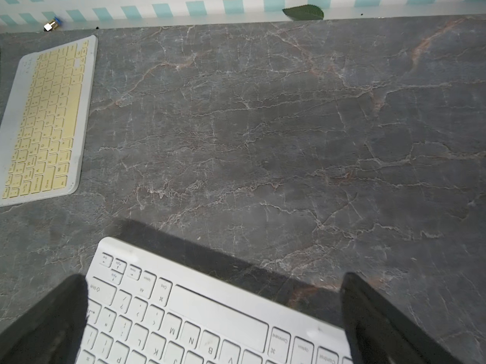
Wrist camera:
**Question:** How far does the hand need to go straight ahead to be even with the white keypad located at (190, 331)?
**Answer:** roughly 6.1 centimetres

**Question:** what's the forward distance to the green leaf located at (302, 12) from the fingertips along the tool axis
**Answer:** roughly 34.8 centimetres

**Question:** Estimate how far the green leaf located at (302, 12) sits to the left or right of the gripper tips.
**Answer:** 12.3 centimetres to the right

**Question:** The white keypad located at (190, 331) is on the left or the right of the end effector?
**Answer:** left

